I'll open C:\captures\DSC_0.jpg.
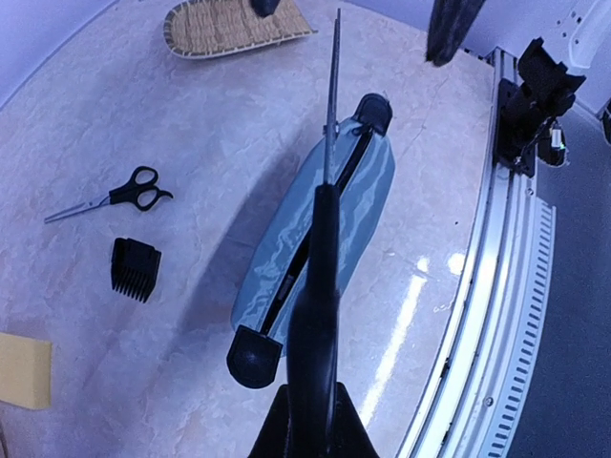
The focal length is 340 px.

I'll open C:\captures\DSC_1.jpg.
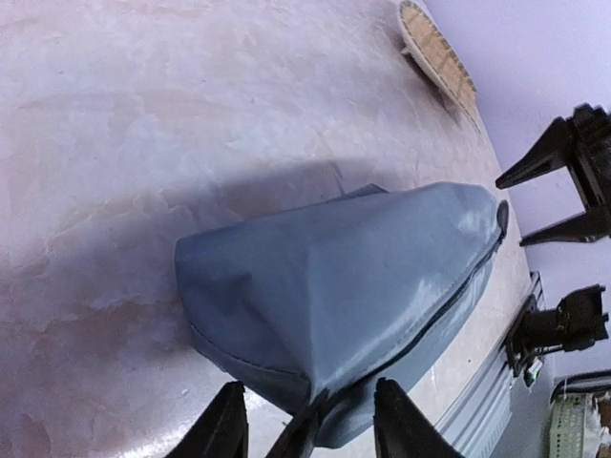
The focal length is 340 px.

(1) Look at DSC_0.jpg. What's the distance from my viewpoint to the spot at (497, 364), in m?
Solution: 0.299 meters.
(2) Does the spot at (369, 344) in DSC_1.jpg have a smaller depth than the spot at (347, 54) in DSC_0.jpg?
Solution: Yes.
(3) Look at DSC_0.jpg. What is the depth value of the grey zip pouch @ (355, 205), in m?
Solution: 0.250 meters.
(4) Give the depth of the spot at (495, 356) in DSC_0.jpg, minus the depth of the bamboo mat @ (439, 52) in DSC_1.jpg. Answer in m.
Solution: -0.168 meters.
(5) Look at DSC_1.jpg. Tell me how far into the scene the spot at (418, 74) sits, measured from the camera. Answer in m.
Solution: 0.422 meters.
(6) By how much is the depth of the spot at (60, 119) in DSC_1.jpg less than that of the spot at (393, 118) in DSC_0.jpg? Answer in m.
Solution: 0.277 meters.
